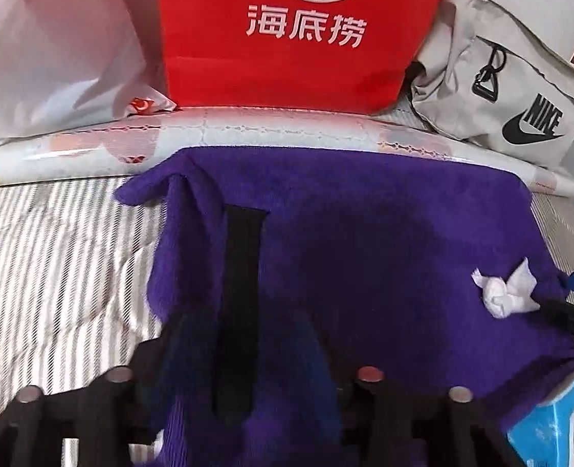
| estimated depth of pixel x=468, y=51 | 24.9 cm |
| pixel x=413, y=64 camera depth | 29.1 cm |
| Euclidean pixel x=419, y=413–pixel x=25, y=203 | 27.3 cm |
| nearer item, pixel x=144, y=24 vs pixel x=419, y=413 | Pixel x=419, y=413 |
| pixel x=242, y=240 z distance from camera | 20.0 cm |
| nearest pick (pixel x=60, y=327, pixel x=25, y=203) | Pixel x=60, y=327 |
| Euclidean distance pixel x=242, y=240 to pixel x=60, y=327 | 13.1 cm |
| distance pixel x=468, y=51 to pixel x=144, y=24 | 31.6 cm |
